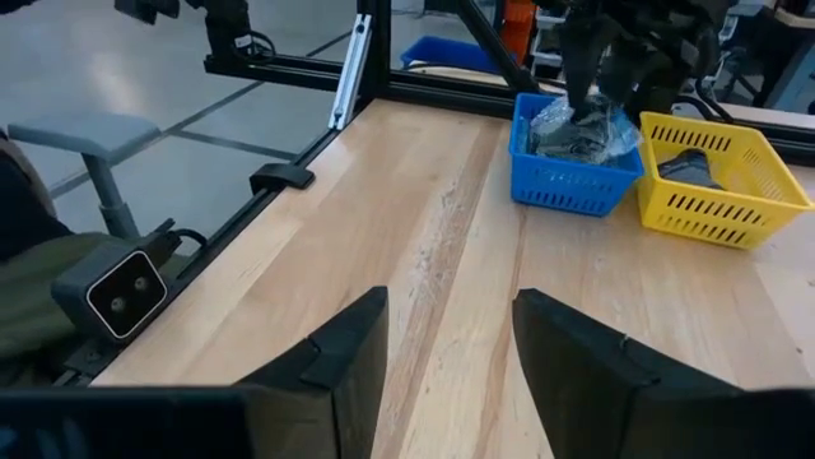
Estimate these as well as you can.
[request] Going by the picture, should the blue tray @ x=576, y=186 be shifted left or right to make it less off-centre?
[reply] Left.
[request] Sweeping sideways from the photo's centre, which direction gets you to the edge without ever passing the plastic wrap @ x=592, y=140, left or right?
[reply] Left.
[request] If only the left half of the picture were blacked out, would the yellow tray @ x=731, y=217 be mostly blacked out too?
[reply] No.
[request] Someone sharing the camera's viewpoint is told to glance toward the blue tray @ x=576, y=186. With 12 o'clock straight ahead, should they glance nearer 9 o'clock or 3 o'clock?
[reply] 3 o'clock.
